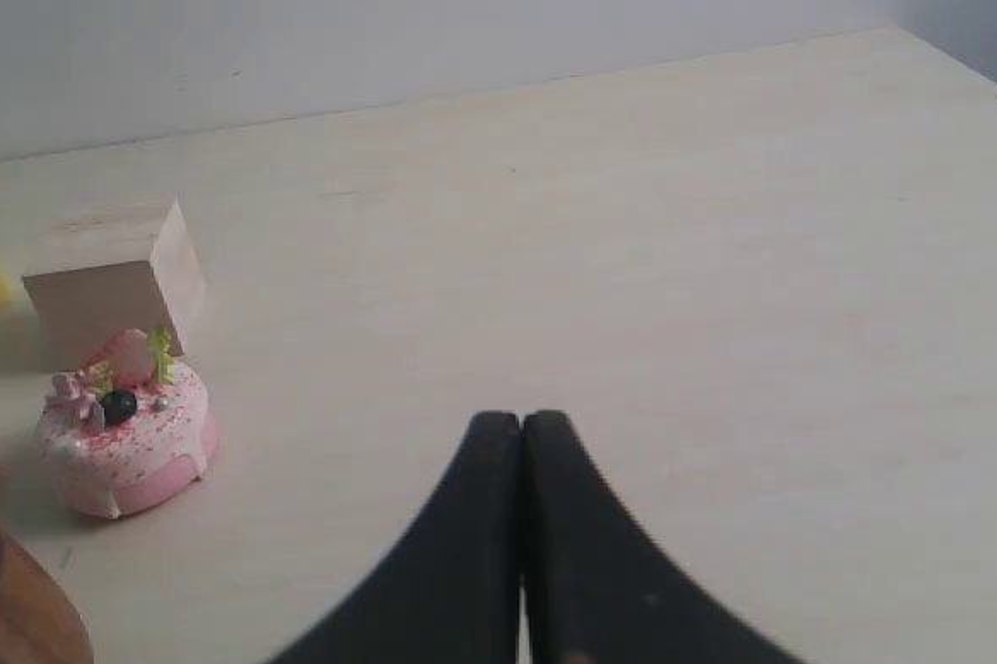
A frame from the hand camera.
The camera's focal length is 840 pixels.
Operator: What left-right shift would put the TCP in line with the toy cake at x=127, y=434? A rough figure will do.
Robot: 150 millimetres left.
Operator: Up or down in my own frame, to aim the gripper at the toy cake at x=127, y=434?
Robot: Down.
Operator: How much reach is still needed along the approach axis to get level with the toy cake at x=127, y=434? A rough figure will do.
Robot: About 184 millimetres.
